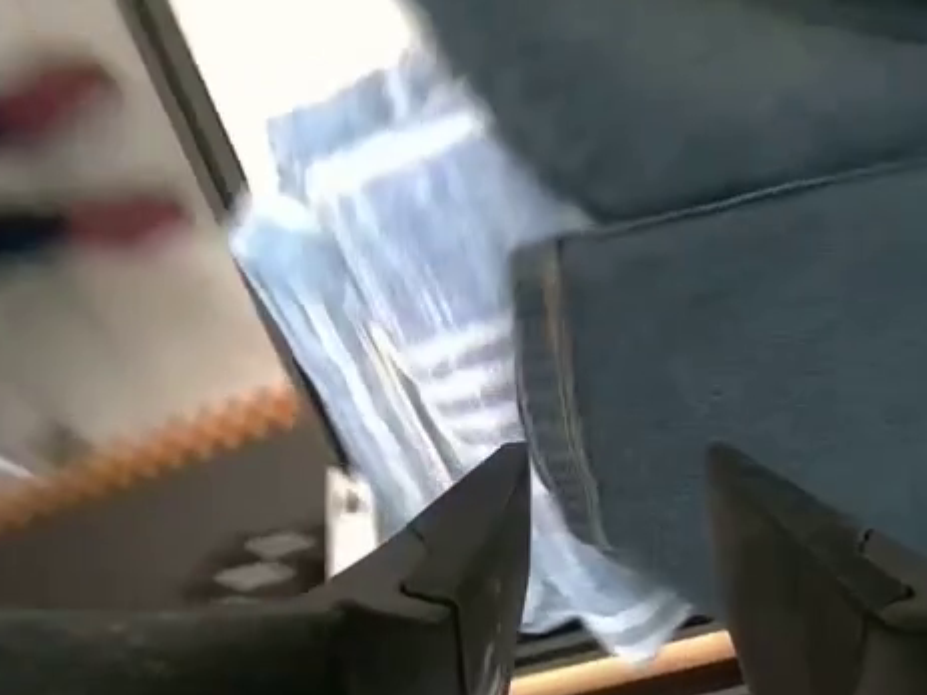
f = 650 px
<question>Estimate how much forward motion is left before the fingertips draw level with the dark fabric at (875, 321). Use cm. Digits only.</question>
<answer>10.4</answer>
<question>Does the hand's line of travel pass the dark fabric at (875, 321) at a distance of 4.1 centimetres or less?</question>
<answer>No</answer>
